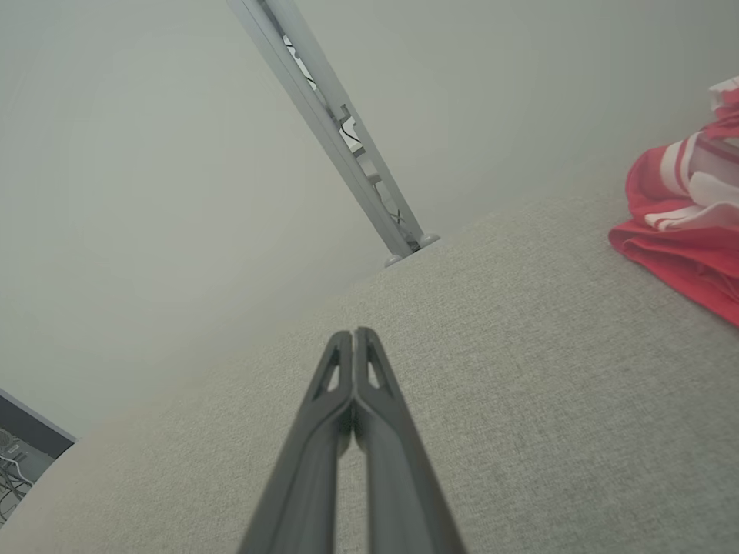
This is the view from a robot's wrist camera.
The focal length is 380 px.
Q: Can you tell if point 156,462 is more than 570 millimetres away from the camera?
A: No
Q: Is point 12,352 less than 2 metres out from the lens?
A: Yes
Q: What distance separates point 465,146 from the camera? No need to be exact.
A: Its depth is about 64 centimetres.
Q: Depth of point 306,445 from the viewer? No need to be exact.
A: Somewhere near 7 centimetres.
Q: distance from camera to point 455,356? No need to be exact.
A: The depth is 24 centimetres.
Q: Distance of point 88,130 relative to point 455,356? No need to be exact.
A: roughly 69 centimetres
